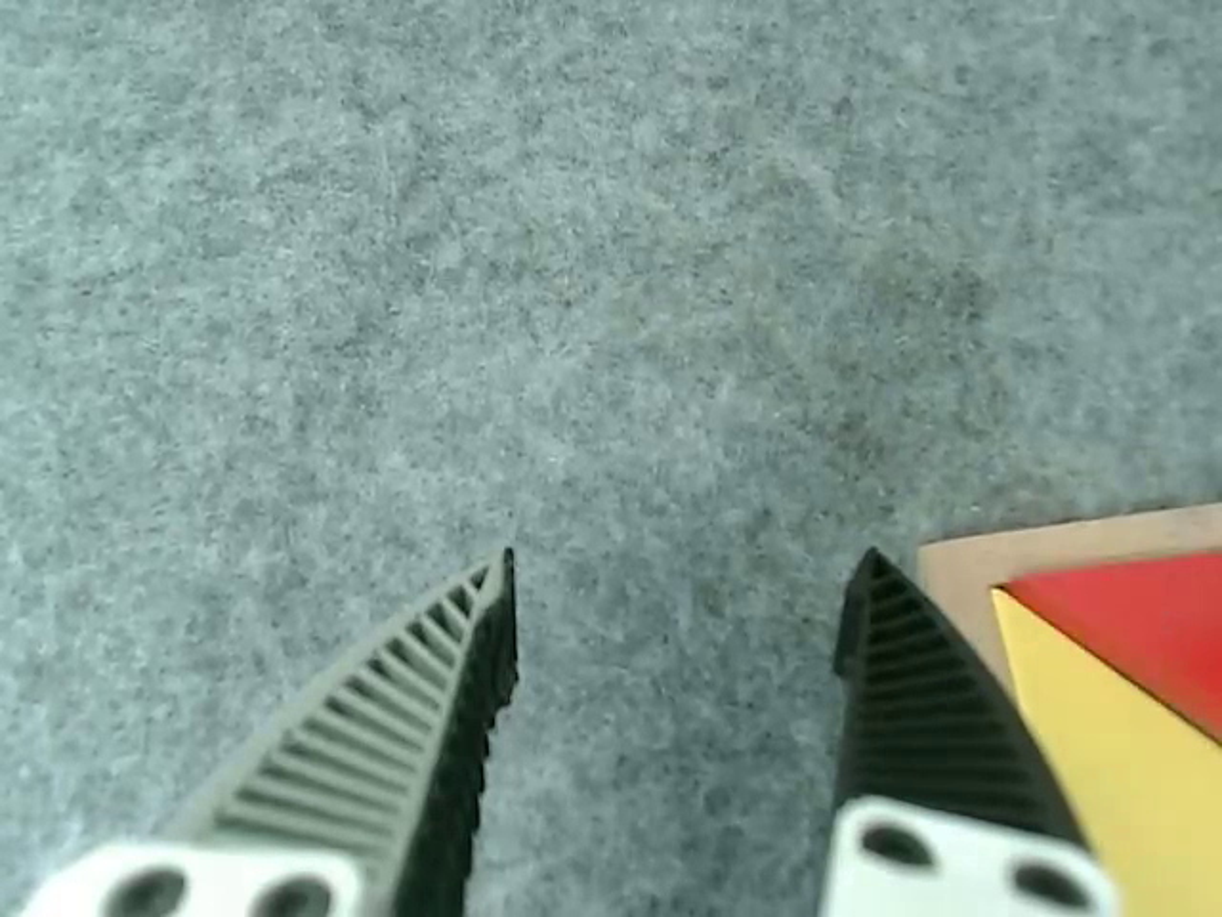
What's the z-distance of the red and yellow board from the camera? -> ~150mm
